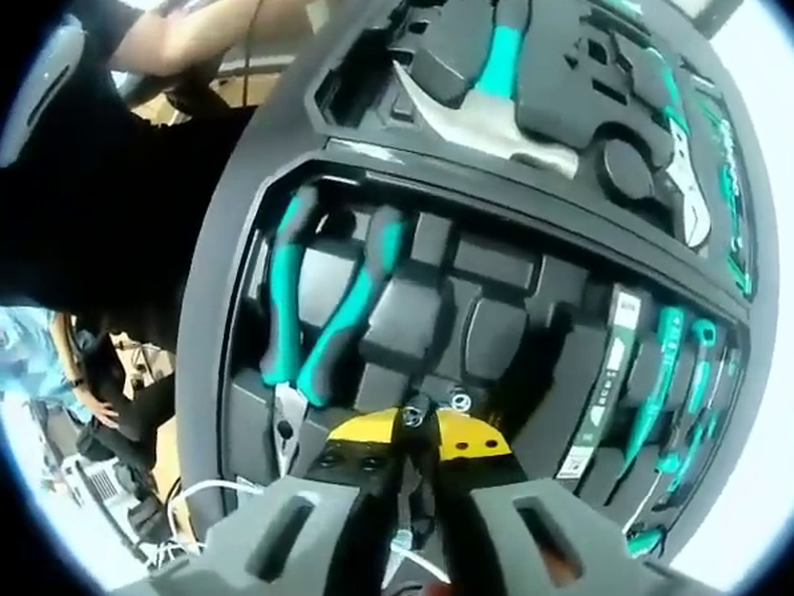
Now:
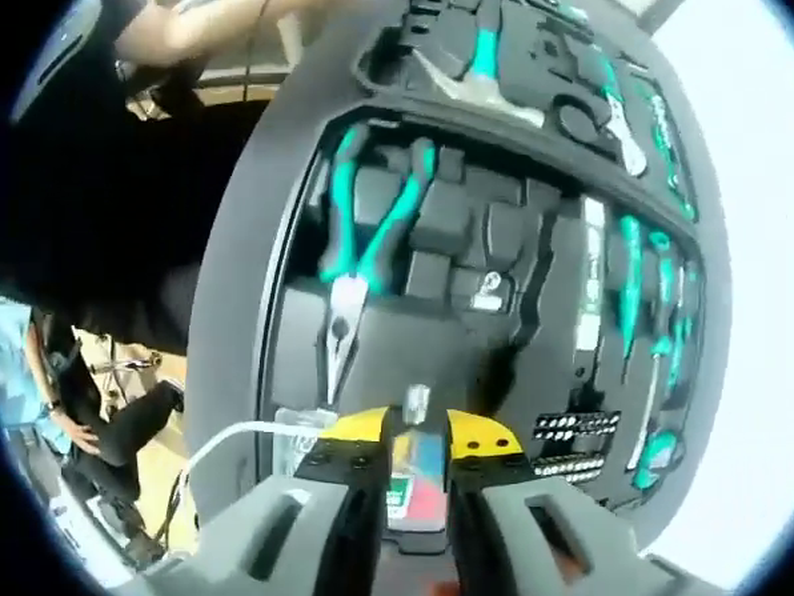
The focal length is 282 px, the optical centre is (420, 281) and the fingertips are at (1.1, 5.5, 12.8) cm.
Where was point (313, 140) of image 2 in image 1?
[251, 213]
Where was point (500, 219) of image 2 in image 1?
[488, 320]
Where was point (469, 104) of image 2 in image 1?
[463, 148]
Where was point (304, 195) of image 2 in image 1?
[242, 284]
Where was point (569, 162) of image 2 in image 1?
[598, 239]
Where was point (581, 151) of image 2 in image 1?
[620, 219]
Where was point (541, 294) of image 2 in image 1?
[527, 423]
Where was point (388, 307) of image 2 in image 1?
[331, 420]
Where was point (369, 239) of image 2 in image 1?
[313, 343]
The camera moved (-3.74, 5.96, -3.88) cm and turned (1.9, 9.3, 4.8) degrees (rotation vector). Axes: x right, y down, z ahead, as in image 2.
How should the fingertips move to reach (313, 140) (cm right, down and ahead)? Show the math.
Match in image 1: (251, 213)
Lens distortion: large, but it has little effect on this depth
Corrected for the turn = (251, 213) rotated by (-1.9, -9.3, -4.8) degrees = (177, 233)
Shift in x = 177 - 313 = -136 px
Pixels from centre = 177 - 420 = -243 px
Depth = (focal length × move right - pixels from centre × move ahead) / shift = (282 × (-3.74) - (-243) × (-3.88)) / (-136) = (-1054.68 - 942.84) / (-136) = -1997.52 / (-136) = 14.7 cm
Right of the camera ≈ -6.4 cm
Down from the camera ≈ -8.6 cm
Offset = (right, down, depth) - fingertips = (-6.4, -8.6, 14.7) - (1.1, 5.5, 12.8) = (-7.5, -14.1, 1.9) cm
Between the fingers? no
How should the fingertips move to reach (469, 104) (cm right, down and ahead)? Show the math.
Match in image 1: (463, 148)
Lens distortion: too large to triangulate
Estimated depth ≈ 15.4 cm
Right of the camera ≈ 3.2 cm
Down from the camera ≈ -11.4 cm
Offset = (right, down, depth) - fingertips = (3.2, -11.4, 15.4) - (1.1, 5.5, 12.8) = (2.1, -16.9, 2.6) cm
Between the fingers? no
